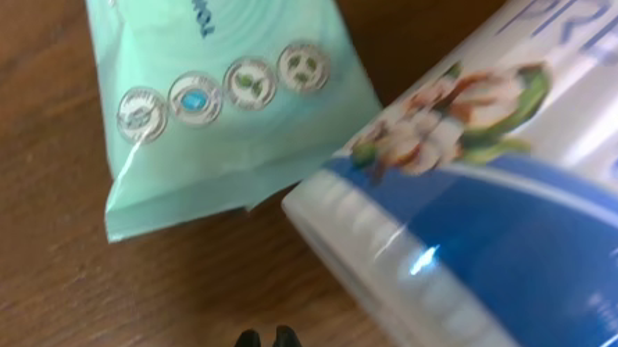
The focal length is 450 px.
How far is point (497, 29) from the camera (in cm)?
8.7
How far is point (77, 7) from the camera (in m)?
0.150
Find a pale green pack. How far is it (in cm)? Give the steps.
Position in the image: (238, 95)
Opposite edges: (102, 98), (363, 73)
Size in the image = √((363 - 102)² + (98 - 73)²) = 262 px
Actual size ≈ 7.4 cm
Depth = focal length · actual size / size in the image = 450 · 7.4 / 262 = 12.7 cm
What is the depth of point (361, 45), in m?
0.146
